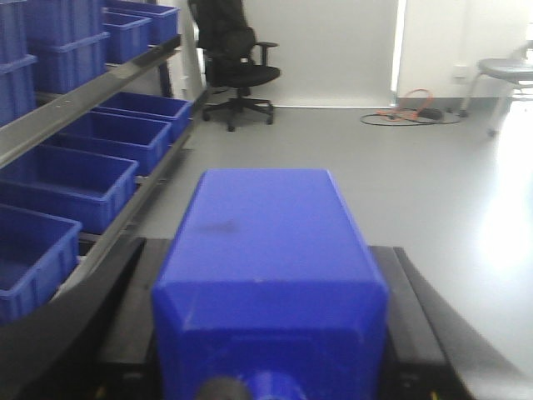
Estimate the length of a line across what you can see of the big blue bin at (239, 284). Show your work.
Actual size ≈ 4.1 cm
Edge pixels: (155, 284), (385, 284)
Size in pixels = 385 − 155 = 230 px
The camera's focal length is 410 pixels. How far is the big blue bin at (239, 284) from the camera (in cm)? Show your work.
Depth = focal length × actual size / size in pixels = 410 × 4.1 / 230 = 7.3 cm
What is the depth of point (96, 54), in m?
1.520
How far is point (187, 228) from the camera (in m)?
0.091
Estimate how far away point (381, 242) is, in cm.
178.2
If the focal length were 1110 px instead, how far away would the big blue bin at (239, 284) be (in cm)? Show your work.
Depth = focal length × actual size / size in pixels = 1110 × 4.1 / 230 = 19.8 cm
